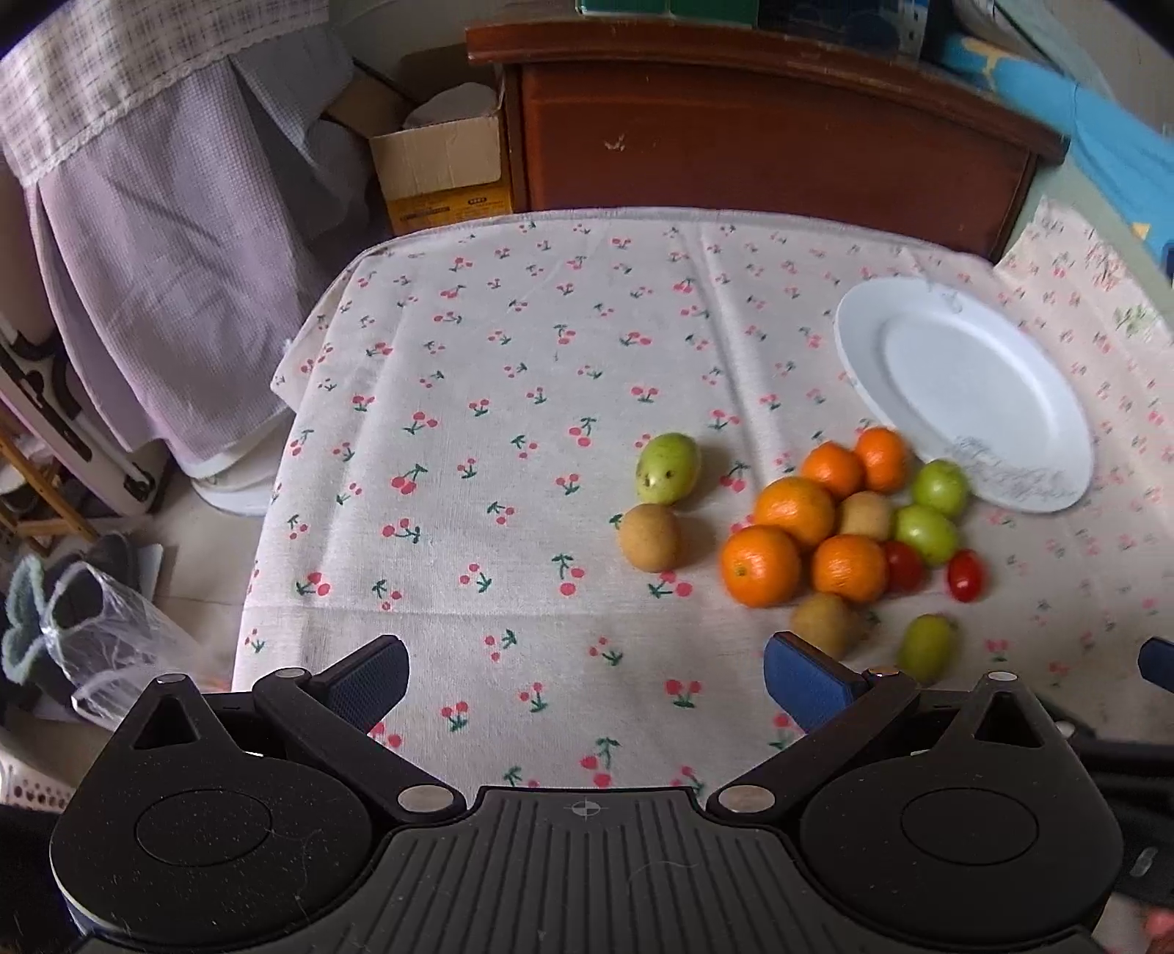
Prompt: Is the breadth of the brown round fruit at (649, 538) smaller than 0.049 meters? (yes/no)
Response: yes

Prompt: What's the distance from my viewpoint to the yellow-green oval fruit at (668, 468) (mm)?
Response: 227 millimeters

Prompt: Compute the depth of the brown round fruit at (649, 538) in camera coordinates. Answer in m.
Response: 0.211 meters

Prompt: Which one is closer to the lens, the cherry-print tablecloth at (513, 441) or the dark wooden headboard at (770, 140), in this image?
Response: the cherry-print tablecloth

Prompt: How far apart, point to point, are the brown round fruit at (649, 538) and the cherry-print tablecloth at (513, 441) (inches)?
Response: 3.6 inches

